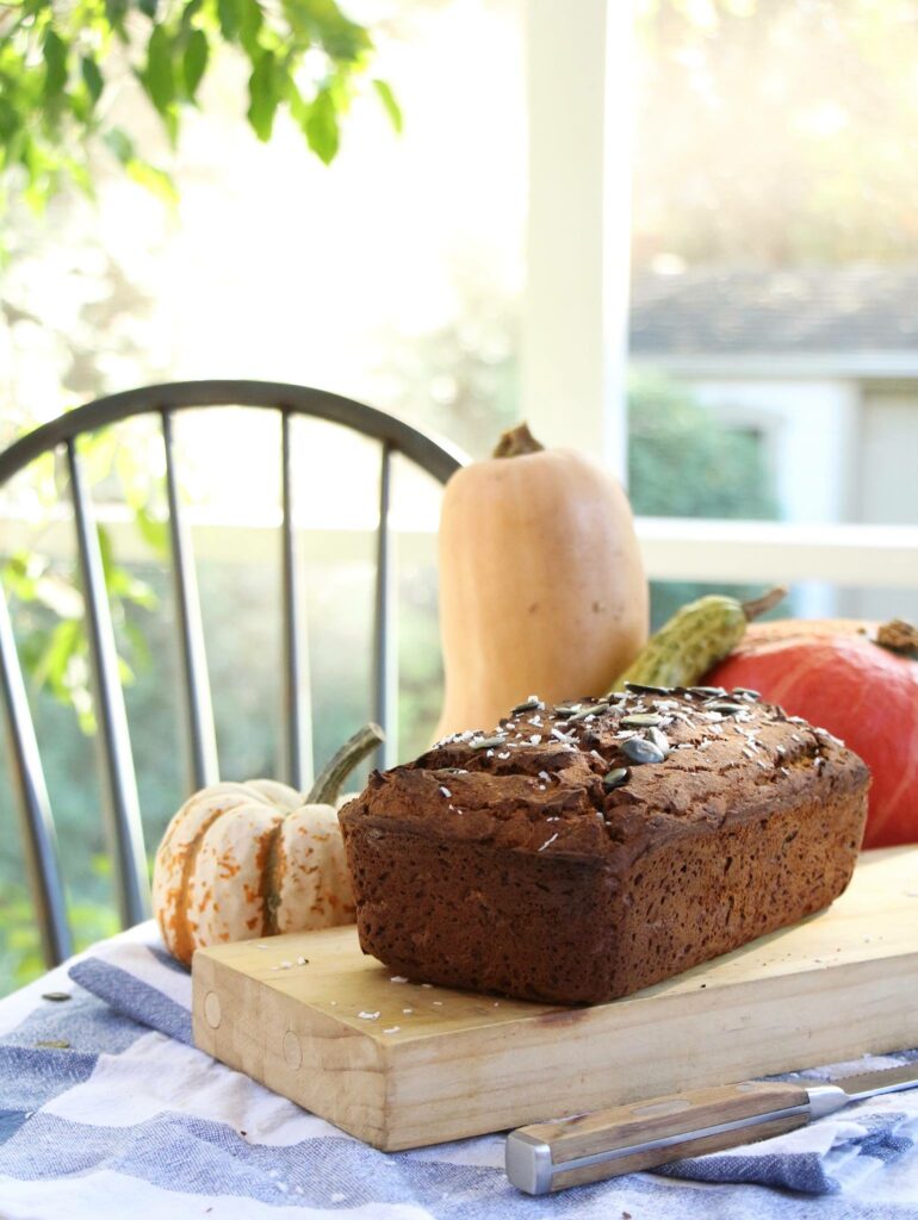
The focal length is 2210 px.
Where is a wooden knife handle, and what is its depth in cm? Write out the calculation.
Position in the image: (651, 1132)
Opposite edges: (507, 1166), (807, 1099)
Size in the image = sqrt((807 - 507)^2 + (1166 - 1099)^2) = 307 px
True size: about 9.4 cm
Distance from the camera = focal length * true size / size in the image = 2210 * 9.4 / 307 = 67.7 cm
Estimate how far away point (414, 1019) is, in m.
0.699
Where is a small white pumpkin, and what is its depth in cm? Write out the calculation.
Position in the image: (255, 859)
Opposite edges: (160, 925), (379, 740)
Size in the image = sqrt((379 - 160)^2 + (925 - 740)^2) = 287 px
True size: about 10.6 cm
Distance from the camera = focal length * true size / size in the image = 2210 * 10.6 / 287 = 81.6 cm
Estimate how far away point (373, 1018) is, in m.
0.700
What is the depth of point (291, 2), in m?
1.167
